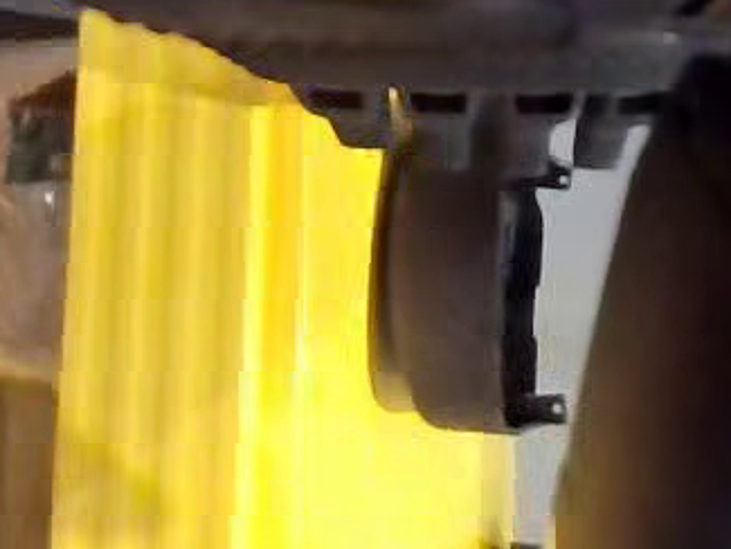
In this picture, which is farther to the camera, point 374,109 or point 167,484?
point 167,484

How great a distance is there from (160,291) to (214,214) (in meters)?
0.020

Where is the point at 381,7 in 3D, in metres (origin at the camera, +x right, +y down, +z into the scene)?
(0.001, -0.021, 0.053)

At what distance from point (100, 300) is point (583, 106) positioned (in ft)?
0.372

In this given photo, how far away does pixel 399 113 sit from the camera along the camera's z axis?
12.3 centimetres

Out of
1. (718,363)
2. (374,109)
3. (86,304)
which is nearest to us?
(718,363)

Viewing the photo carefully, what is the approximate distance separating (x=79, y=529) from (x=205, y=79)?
0.100 metres

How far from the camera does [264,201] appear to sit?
0.521ft

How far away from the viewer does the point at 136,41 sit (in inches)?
5.85

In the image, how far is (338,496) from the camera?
0.210 metres

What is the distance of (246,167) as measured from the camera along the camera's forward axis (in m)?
0.155

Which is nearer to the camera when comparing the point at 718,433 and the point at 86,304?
the point at 718,433

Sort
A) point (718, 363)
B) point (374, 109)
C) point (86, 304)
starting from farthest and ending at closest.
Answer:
point (86, 304) > point (374, 109) > point (718, 363)

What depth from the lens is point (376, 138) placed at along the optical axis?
0.404ft

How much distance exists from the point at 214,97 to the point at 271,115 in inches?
0.48

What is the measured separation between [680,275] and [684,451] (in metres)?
0.014

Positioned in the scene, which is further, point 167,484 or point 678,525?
point 167,484

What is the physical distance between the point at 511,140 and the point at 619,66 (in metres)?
0.045

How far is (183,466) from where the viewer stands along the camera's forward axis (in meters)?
0.161

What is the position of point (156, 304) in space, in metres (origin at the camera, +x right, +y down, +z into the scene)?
(-0.045, 0.006, 0.158)

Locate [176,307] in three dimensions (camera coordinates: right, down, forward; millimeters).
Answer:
(-41, 7, 159)

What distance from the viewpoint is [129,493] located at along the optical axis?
0.160 metres

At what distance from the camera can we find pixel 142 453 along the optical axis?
160mm
